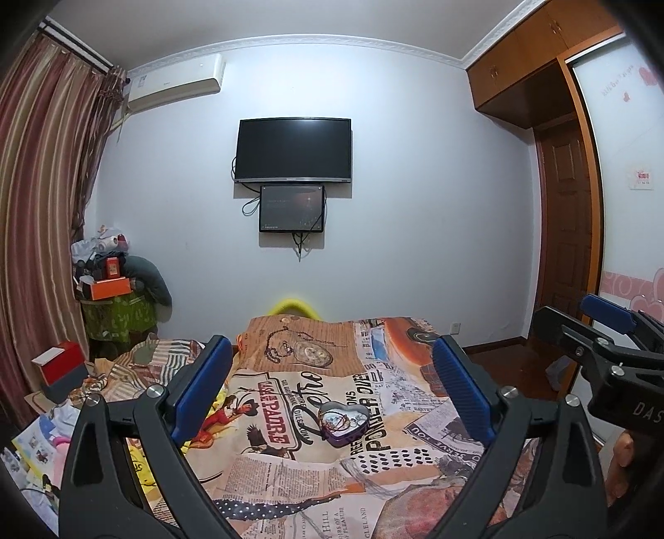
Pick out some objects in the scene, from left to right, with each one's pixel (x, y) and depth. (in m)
white air conditioner: [196, 77], 1.224 m
black wall-mounted television: [280, 149], 1.442 m
yellow chair: [291, 306], 1.617 m
small black monitor: [297, 208], 1.497 m
heart-shaped tin box: [340, 424], 0.418 m

